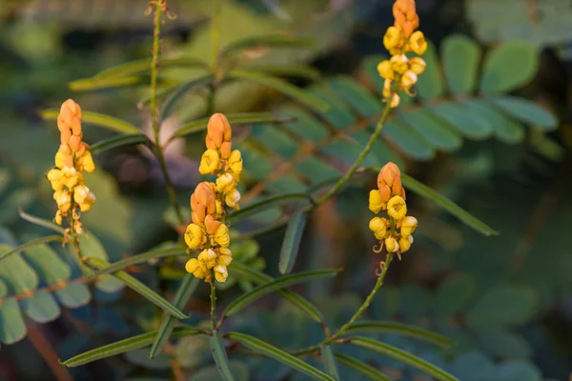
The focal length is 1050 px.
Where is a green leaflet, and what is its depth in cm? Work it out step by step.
Position in the image: (399, 330)
Endpoints: (353, 324), (450, 341)
Apparent span = √((450 - 353)² + (341 - 324)²) = 98 px
True span ≈ 9.8 cm
Depth = focal length · true span / apparent span = 1050 · 9.8 / 98 = 105.0 cm
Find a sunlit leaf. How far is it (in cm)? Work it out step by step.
Position in the image: (125, 346)
Endpoints: (62, 363), (199, 330)
Apparent span = √((199 - 62)² + (363 - 330)²) = 141 px
True span ≈ 12.5 cm
Depth = focal length · true span / apparent span = 1050 · 12.5 / 141 = 93.1 cm
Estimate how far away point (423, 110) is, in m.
1.380
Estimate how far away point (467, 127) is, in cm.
133.5
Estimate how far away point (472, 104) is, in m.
1.395
